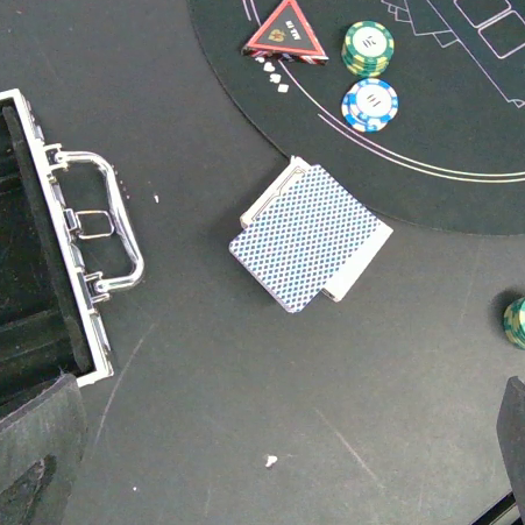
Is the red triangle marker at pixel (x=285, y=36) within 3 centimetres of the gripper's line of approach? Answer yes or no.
No.
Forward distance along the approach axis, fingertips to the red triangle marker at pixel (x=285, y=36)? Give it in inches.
13.0
